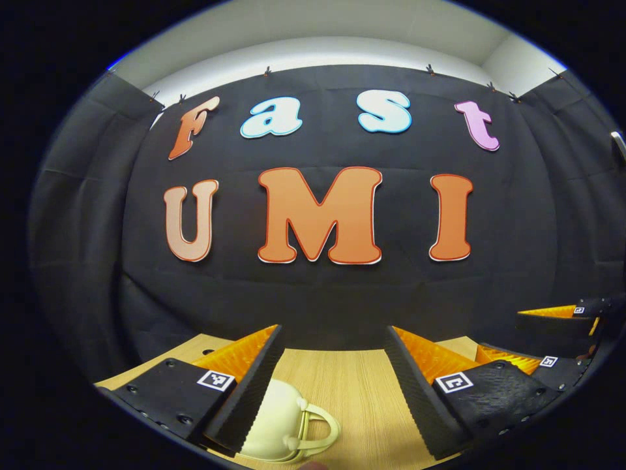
range to the spot at column 191, row 252 = 70.7 centimeters
the spot at column 347, row 371 or the spot at column 201, row 114 nearer camera = The spot at column 347, row 371
the spot at column 186, row 116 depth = 66.8 centimeters
depth to the spot at column 494, row 156 = 51.6 centimeters
real distance the spot at column 347, row 371 to the spot at column 494, row 156 = 102.7 centimeters
depth at the spot at column 447, row 269 = 57.9 centimeters
Euclidean distance the spot at column 201, row 114 to the spot at column 241, row 155 = 36.4 centimeters
est. distance the spot at column 447, row 269 to the spot at column 191, row 252 = 92.7 centimeters
